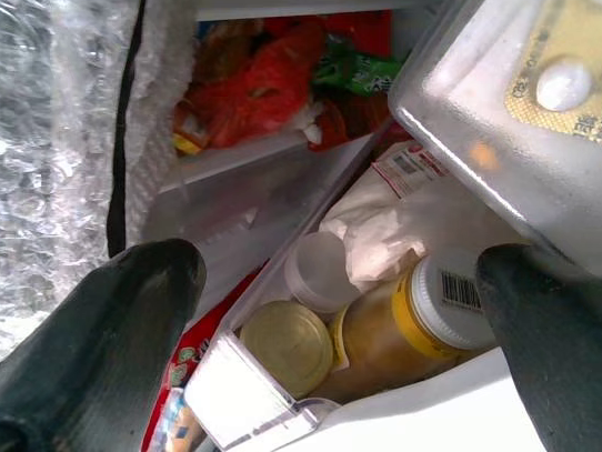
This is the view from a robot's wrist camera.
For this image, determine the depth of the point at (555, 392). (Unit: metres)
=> 0.07
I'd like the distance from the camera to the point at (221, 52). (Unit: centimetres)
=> 49
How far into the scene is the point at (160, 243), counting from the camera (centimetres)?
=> 9
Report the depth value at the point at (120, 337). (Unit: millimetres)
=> 65
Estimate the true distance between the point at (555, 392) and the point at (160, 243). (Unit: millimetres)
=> 76
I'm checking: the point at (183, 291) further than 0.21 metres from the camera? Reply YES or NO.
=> NO.
